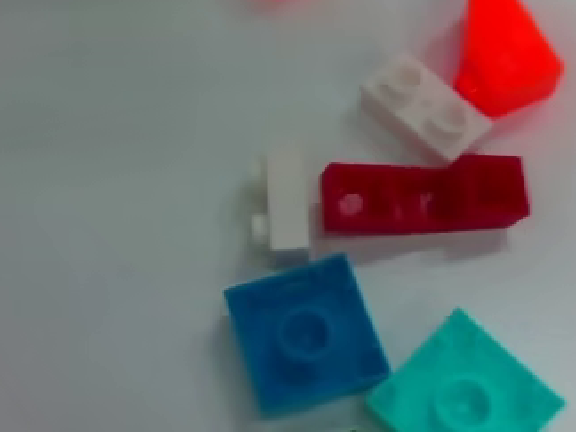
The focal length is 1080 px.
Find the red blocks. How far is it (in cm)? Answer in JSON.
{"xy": [505, 43], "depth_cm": 28.0}
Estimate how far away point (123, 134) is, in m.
0.30
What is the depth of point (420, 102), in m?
0.28
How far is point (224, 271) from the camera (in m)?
0.28
